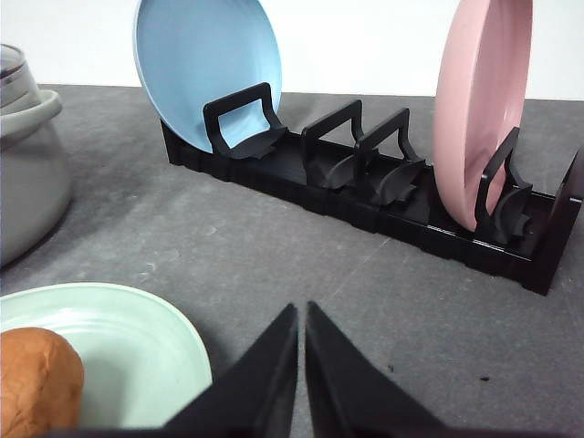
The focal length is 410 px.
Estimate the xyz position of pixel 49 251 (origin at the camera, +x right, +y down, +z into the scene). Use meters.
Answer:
(-0.210, 0.028, 0.349)

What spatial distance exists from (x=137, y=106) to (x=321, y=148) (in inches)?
14.13

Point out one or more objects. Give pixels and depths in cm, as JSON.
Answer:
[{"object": "rack", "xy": [383, 192], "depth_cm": 37.5}, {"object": "plate", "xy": [137, 347], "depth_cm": 25.6}]

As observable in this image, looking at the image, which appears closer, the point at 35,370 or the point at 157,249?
the point at 35,370

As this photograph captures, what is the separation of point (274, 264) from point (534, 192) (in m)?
0.251

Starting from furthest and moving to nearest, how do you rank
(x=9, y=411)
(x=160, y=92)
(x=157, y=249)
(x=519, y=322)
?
(x=160, y=92)
(x=157, y=249)
(x=519, y=322)
(x=9, y=411)

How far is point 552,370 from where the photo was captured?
0.245m

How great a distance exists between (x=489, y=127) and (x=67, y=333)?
0.380m

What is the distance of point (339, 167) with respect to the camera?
41.7cm

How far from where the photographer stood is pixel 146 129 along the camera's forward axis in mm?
585

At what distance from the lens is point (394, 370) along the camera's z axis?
0.808 feet

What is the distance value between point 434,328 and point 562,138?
398mm

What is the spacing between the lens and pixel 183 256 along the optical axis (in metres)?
0.341

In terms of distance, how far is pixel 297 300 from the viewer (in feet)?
0.973

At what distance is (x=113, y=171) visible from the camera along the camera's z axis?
475 mm

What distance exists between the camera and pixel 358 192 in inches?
14.45

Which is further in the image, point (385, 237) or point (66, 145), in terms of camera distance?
point (66, 145)

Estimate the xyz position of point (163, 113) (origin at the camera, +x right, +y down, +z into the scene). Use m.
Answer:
(-0.133, -0.102, 0.404)
